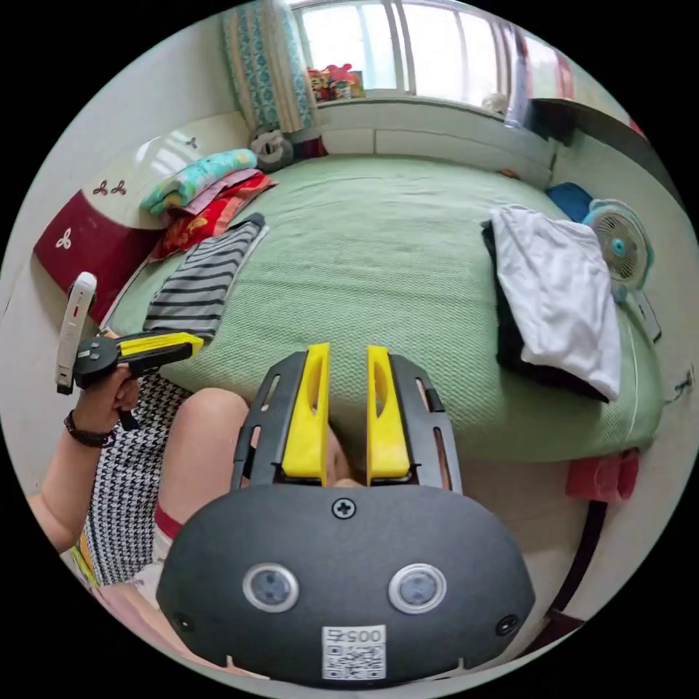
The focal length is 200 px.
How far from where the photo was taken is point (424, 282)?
33.8cm

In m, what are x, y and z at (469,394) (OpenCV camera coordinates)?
(0.156, 0.052, 0.240)

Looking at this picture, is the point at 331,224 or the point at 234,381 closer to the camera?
the point at 234,381

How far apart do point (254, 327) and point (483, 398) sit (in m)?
0.384

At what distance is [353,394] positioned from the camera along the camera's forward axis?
269 millimetres

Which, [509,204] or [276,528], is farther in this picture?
[509,204]

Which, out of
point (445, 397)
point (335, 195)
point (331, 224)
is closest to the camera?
point (445, 397)

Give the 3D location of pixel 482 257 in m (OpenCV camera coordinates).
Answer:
(0.276, -0.204, 0.350)

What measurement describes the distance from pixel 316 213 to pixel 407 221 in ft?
0.858

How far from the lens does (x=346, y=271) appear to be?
1.208 ft

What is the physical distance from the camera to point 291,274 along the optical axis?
38.2 centimetres

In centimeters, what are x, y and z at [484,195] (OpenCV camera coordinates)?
(51.1, -60.9, 53.8)

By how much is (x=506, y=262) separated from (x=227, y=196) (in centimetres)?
95.4

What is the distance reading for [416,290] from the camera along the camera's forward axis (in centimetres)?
33.2

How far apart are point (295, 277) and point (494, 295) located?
1.231 ft

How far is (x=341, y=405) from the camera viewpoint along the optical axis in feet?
0.886

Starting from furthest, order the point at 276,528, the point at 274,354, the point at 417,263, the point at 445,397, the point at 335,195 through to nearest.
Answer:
the point at 335,195, the point at 417,263, the point at 274,354, the point at 445,397, the point at 276,528

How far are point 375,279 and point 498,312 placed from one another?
223 mm

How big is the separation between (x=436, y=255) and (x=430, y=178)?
0.638 meters

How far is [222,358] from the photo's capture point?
1.076ft

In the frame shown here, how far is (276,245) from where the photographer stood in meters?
0.441

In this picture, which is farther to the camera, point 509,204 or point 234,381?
point 509,204

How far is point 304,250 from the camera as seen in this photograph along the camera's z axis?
0.412 meters
